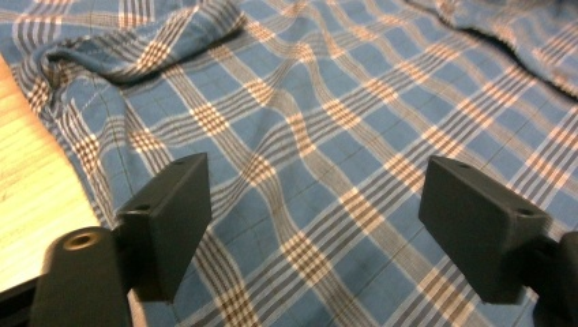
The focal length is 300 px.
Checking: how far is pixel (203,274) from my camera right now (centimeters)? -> 11.2
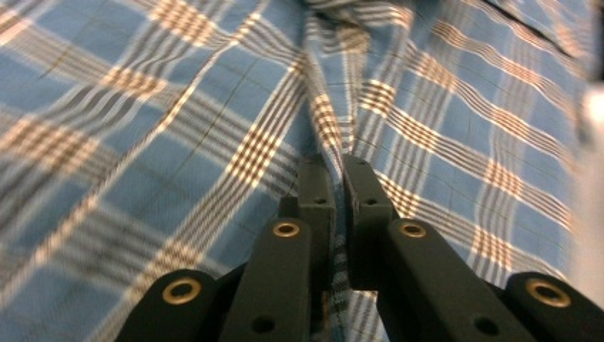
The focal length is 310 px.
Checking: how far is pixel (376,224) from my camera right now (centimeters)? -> 7.6
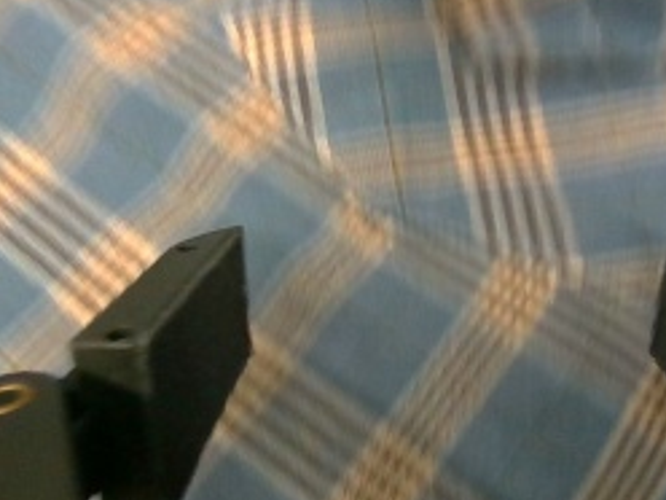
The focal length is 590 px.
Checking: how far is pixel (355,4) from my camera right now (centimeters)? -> 13.9
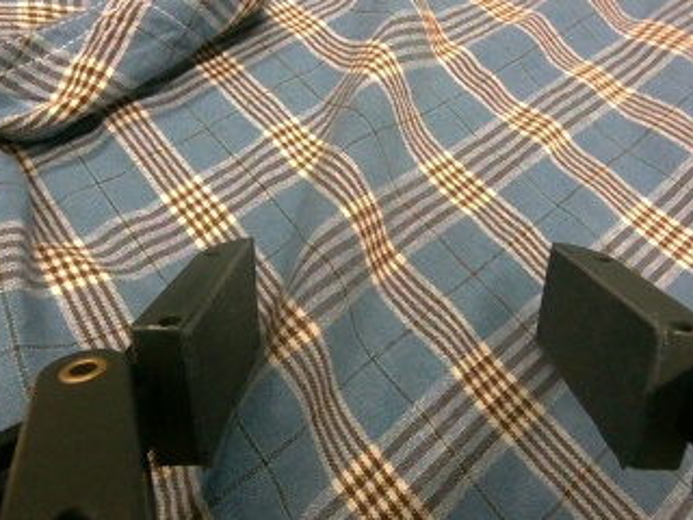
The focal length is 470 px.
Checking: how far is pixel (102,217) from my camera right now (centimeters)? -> 12.4
